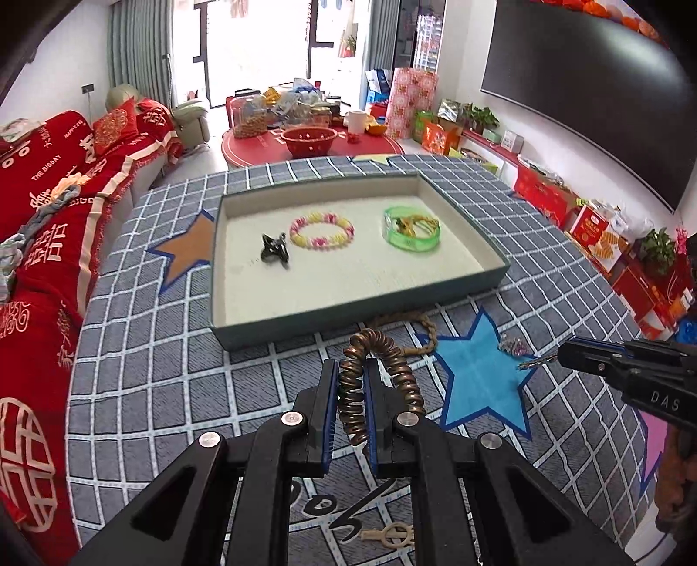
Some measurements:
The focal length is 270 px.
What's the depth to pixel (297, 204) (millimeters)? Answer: ~342 mm
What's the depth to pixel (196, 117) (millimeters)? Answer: ~1620 mm
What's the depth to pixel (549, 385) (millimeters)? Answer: ~196 mm
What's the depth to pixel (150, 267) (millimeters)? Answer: ~259 mm
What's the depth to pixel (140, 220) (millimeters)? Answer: ~322 mm
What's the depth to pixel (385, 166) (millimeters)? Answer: ~465 mm
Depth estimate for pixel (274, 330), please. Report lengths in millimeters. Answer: ~199 mm
